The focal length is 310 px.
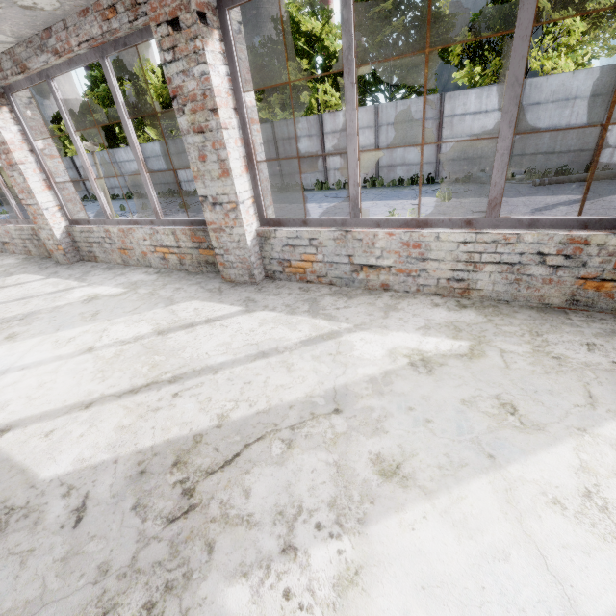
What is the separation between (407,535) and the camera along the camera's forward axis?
143 centimetres

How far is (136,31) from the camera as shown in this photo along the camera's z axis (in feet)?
11.3

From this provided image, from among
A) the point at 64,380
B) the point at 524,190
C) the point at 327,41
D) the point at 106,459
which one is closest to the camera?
the point at 106,459

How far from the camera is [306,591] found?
1.30 meters

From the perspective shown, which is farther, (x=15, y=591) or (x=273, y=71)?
(x=273, y=71)

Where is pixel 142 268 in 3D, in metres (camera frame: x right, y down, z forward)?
(-2.87, -0.69, 5.36)

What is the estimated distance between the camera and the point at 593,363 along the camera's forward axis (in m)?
2.20

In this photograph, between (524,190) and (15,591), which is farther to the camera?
(524,190)

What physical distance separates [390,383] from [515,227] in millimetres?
1863

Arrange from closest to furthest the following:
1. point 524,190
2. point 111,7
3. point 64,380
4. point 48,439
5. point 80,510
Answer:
point 80,510 < point 48,439 < point 64,380 < point 111,7 < point 524,190

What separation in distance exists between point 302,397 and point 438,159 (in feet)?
54.1

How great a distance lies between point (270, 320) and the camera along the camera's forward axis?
326 cm

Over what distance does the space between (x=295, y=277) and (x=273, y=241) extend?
0.54m

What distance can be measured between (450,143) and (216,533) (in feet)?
57.3

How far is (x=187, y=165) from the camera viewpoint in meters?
22.2

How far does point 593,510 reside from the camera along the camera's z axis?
1.42 meters

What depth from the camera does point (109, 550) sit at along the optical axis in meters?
1.53

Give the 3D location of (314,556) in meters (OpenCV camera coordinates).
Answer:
(0.03, 1.13, 1.40)

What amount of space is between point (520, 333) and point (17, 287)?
7.28 metres

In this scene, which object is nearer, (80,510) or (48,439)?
(80,510)

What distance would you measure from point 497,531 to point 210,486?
4.78ft

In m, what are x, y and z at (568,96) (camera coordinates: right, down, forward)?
(10.35, -8.40, 12.24)

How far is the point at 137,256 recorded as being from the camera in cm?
533
